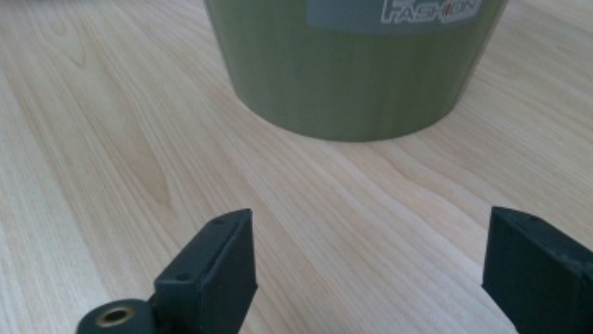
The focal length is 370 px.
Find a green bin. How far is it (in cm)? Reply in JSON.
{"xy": [351, 70], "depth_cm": 16.9}
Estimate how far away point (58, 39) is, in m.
0.266
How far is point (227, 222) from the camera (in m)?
0.089
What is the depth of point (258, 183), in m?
0.190
